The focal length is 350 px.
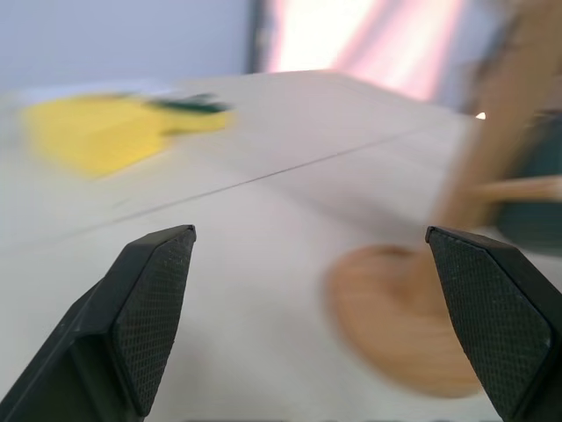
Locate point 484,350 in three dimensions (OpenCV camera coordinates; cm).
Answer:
(4.4, 3.0, 7.3)

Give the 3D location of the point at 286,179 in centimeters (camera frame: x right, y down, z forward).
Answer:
(0.6, -3.4, 35.8)

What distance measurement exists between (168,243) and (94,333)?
1.13 inches

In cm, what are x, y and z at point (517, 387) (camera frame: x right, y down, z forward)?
(4.4, 3.3, 6.4)

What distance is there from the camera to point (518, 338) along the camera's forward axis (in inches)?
2.52

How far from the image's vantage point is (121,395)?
0.06 meters

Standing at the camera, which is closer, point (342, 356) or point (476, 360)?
point (476, 360)

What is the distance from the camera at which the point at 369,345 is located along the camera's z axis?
0.623 ft

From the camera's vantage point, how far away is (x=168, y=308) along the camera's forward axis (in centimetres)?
7.9

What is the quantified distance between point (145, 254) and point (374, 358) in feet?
0.51

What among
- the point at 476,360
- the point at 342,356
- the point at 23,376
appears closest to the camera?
the point at 23,376

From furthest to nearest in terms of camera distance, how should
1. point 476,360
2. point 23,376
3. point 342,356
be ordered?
point 342,356
point 476,360
point 23,376

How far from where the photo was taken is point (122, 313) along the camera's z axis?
0.195ft

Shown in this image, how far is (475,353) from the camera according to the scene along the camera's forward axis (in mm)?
77

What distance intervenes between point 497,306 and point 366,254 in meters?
0.17

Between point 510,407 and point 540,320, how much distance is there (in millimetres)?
19

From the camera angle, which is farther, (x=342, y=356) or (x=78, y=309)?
(x=342, y=356)

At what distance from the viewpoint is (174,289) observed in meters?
0.08

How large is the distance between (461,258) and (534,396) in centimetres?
3.3

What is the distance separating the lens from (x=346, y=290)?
218 millimetres

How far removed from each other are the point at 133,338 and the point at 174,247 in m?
0.03

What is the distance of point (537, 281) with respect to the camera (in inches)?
2.65

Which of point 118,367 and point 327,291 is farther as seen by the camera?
point 327,291
